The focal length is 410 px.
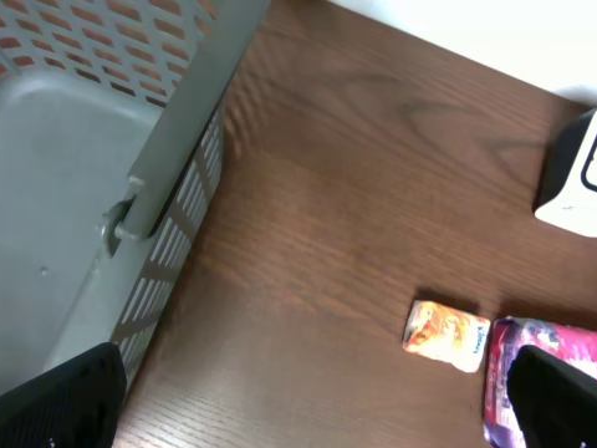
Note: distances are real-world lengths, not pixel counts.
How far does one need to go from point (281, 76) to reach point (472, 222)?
27.4 centimetres

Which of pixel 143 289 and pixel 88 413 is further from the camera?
pixel 143 289

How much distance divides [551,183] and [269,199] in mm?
313

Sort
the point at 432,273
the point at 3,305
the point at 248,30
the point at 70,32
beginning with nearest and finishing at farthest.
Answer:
the point at 248,30 → the point at 70,32 → the point at 3,305 → the point at 432,273

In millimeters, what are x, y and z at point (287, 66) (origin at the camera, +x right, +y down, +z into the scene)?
(-12, -183, 470)

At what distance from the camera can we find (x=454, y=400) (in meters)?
0.410

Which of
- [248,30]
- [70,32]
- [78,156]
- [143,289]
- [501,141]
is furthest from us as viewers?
[501,141]

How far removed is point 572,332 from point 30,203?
52.6 cm

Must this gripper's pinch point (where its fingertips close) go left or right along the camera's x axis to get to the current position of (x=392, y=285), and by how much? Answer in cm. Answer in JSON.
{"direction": "right", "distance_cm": 9.8}

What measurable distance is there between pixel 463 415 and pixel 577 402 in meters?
0.394

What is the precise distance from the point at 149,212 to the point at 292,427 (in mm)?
299

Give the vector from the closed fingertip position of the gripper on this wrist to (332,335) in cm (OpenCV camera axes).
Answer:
(3.3, 8.1, 31.9)

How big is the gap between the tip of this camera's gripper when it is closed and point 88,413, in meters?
0.048

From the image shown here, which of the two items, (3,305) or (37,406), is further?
(3,305)

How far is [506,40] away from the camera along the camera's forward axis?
0.441 metres

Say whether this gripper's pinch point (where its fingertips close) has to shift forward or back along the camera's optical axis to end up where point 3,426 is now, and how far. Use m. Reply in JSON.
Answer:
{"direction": "back", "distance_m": 0.032}

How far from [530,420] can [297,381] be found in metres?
0.341

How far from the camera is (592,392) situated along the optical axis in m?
0.068

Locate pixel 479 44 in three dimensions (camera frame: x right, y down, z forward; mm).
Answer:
(212, -210, 462)

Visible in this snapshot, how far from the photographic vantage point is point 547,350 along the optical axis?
0.368 metres

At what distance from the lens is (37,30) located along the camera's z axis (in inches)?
13.49

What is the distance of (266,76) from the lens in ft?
1.525

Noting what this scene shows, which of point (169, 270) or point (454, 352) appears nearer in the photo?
point (169, 270)

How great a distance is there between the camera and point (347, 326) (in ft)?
1.367

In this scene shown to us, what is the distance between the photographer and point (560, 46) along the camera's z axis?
0.421m

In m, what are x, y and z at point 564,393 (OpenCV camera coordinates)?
(0.051, 0.032, 0.074)

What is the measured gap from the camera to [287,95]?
46.3 centimetres
